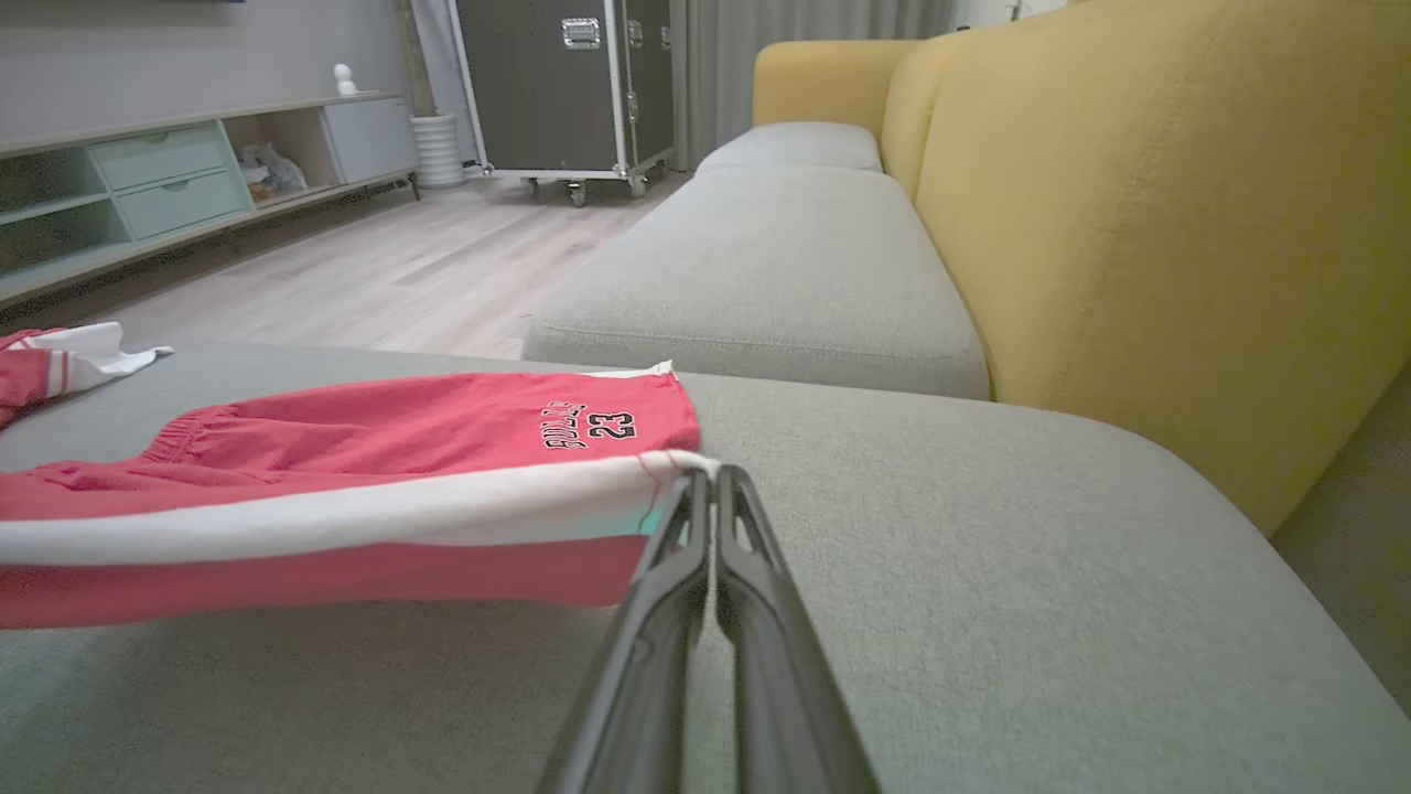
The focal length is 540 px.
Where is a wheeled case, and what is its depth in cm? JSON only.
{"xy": [566, 58], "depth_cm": 224.9}
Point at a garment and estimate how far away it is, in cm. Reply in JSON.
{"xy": [458, 455], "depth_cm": 32.8}
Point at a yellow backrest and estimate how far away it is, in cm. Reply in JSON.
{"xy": [1163, 194], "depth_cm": 41.5}
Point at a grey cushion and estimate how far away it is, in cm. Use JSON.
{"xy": [1080, 637], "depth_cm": 24.7}
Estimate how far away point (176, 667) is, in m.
0.230
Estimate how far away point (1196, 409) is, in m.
0.490
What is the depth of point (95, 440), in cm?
37.4
